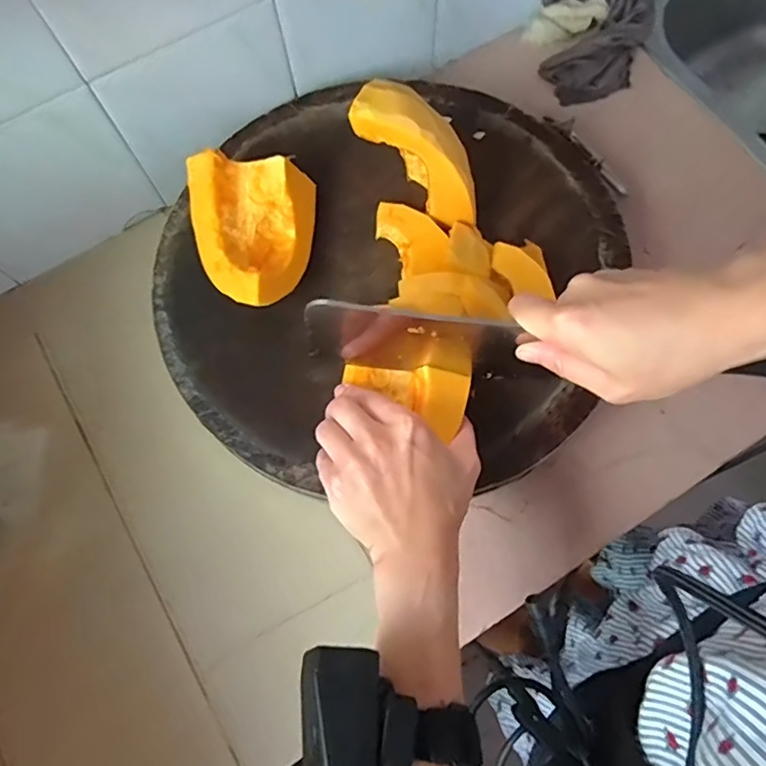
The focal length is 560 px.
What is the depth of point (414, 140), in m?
0.374
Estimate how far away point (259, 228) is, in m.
0.408
